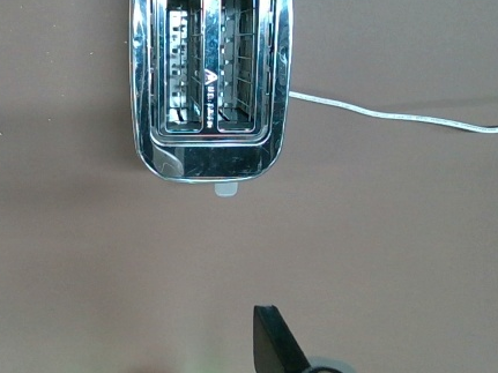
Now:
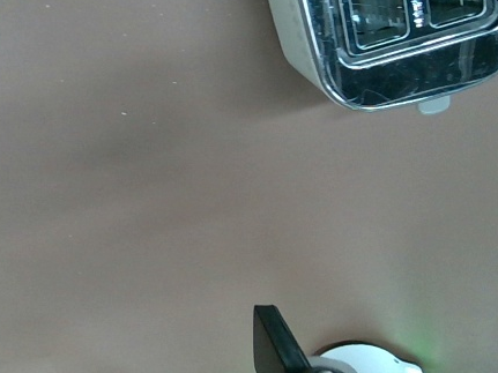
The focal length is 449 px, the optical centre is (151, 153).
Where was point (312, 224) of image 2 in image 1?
[137, 269]
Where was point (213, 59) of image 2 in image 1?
[85, 109]
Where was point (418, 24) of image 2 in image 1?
[209, 125]
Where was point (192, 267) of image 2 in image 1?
[27, 284]
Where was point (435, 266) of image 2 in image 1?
[228, 328]
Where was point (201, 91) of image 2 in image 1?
[69, 133]
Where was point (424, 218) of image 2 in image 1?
[226, 285]
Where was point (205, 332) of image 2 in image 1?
[24, 347]
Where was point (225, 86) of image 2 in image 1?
[90, 134]
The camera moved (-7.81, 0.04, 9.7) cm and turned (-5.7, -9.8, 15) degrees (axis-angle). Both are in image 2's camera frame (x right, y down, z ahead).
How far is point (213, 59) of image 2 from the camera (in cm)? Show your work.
Match in image 1: (85, 109)
Lens distortion: small
With the camera's turn undone = (85, 109) rotated by (5.7, 9.8, -15) degrees = (146, 73)
Disparity in x = 146 - 213 = -67 px
Pixels from centre = 146 - 151 = -5 px
Depth = (focal length * move right - pixels from centre * move ahead) / disparity = (449 * (-7.81) - (-5) * 9.7) / (-67) = (-3506.69 - (-48.5)) / (-67) = -3458.19 / (-67) = 51.6 cm
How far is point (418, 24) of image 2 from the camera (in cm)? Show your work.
Match in image 1: (209, 125)
Lens distortion: small
With the camera's turn undone = (209, 125) rotated by (5.7, 9.8, -15) degrees = (274, 53)
Disparity in x = 274 - 418 = -144 px
Pixels from centre = 274 - 151 = 123 px
Depth = (focal length * move right - pixels from centre * move ahead) / disparity = (449 * (-7.81) - 123 * 9.7) / (-144) = (-3506.69 - 1193.1) / (-144) = -4699.79 / (-144) = 32.6 cm
